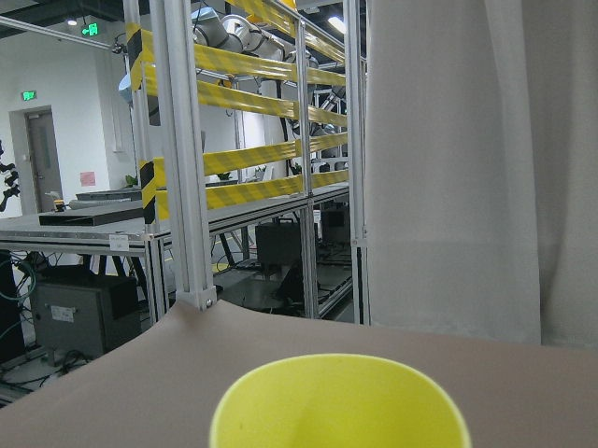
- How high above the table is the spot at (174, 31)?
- 30.8 centimetres
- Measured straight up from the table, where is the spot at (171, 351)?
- 0.0 centimetres
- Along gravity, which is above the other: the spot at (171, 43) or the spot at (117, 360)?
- The spot at (171, 43)
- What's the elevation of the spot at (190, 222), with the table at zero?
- 11.0 centimetres
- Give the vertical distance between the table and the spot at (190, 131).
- 20.6 centimetres
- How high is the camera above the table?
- 18.3 centimetres
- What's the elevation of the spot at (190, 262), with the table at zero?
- 6.6 centimetres
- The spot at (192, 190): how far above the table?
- 14.4 centimetres
